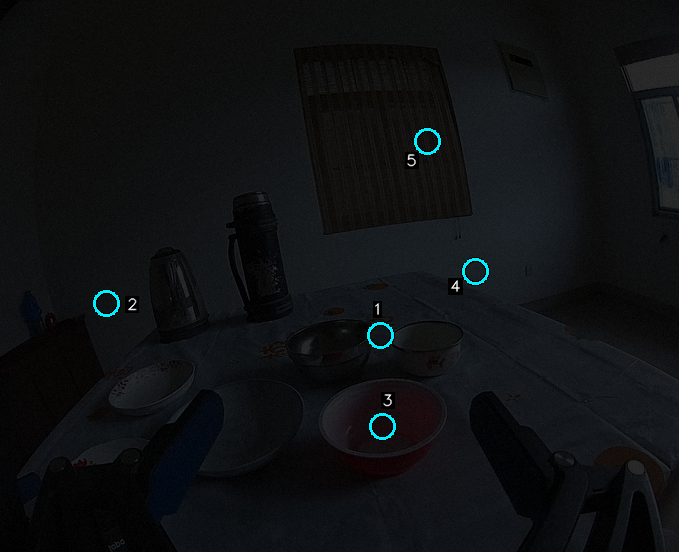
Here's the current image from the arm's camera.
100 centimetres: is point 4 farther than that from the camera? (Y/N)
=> Y
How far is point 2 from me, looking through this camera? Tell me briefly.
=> From the viewpoint of this photo, point 2 is 190 centimetres away.
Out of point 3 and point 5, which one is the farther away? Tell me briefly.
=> Of point 3 and point 5, the one sitting further away is point 5.
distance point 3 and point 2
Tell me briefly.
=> Taking depth into account, point 3 and point 2 are 253 centimetres apart.
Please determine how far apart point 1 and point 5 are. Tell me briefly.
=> The direct distance between point 1 and point 5 works out to 202 centimetres.
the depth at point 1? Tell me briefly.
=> Point 1 sits 56 centimetres from the camera.
